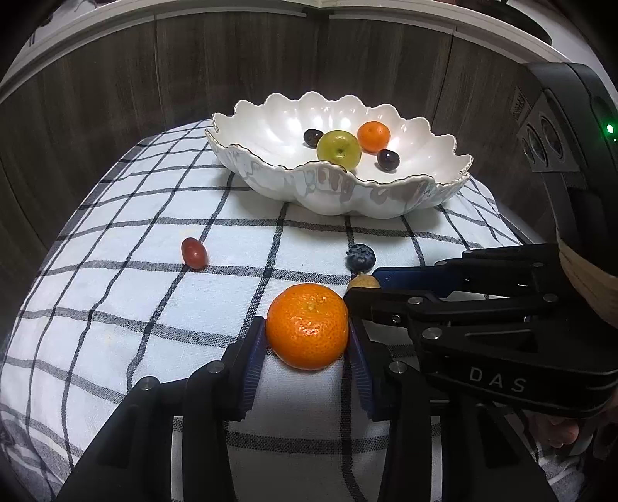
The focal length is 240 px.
Query: Could you estimate how far the spot at x=452, y=266 is from the camera (centimetres)? Digits only.
Result: 11.9
Query: distance from camera to the spot at x=298, y=415 (centimetres)? Digits only.
Result: 10.4
Query: Compared with the spot at x=299, y=379, is the spot at x=361, y=63 farther from the camera? (Y/N)
Result: Y
Query: Estimate the extra distance from the camera to the spot at x=474, y=240 compared with the spot at x=290, y=396. (in centimetres) Digits only.
Result: 8.9
Query: Calculate the distance from the spot at x=399, y=224 to the spot at x=474, y=240. (in centimetres) Digits only.
Result: 8.8
